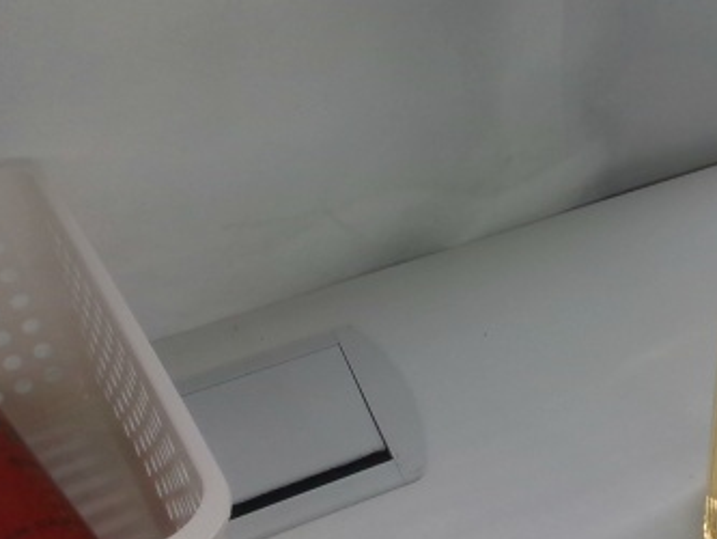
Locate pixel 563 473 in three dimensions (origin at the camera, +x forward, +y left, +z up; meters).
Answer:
(0.462, -0.097, -0.097)

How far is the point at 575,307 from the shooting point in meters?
0.552

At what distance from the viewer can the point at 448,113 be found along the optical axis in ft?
1.759

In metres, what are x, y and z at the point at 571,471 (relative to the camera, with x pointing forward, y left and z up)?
(0.462, -0.102, -0.096)

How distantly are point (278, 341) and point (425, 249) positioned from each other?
0.347 ft

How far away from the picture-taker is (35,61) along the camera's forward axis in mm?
452

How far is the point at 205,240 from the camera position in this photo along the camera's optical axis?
54.1cm

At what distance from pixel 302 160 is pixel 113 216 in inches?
3.99

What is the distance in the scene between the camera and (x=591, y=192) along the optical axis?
2.019ft

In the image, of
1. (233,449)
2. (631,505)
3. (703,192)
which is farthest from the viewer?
(703,192)

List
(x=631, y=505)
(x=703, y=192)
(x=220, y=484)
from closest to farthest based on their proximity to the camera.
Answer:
(x=220, y=484) < (x=631, y=505) < (x=703, y=192)

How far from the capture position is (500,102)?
544mm

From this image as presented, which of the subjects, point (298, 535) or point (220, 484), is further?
point (298, 535)

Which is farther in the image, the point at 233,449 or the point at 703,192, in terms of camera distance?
the point at 703,192

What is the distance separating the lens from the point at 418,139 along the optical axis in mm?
541

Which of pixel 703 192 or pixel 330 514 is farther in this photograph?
pixel 703 192

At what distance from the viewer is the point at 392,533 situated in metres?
0.454

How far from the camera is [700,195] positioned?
59.8 centimetres

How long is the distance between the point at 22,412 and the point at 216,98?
18.5 cm

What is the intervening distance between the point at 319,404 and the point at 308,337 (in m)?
0.052

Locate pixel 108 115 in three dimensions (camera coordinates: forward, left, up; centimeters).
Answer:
(47.9, 11.9, 7.4)

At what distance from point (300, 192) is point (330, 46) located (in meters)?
0.088

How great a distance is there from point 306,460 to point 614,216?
253mm
